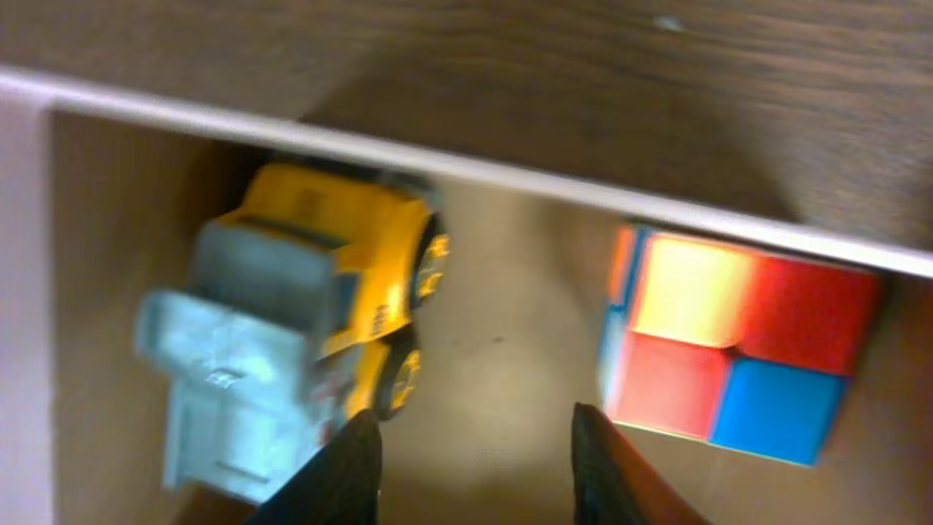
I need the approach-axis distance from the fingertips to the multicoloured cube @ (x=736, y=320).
Still 25 millimetres.
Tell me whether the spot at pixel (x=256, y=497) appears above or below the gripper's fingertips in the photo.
In the photo, the spot at pixel (x=256, y=497) is below the gripper's fingertips.
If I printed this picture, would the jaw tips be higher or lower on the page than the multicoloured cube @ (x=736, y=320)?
In the picture, the jaw tips appear lower than the multicoloured cube @ (x=736, y=320).
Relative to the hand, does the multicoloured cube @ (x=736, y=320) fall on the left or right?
Looks like right.
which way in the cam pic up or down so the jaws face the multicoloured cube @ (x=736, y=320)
Head up to aim at the multicoloured cube @ (x=736, y=320).
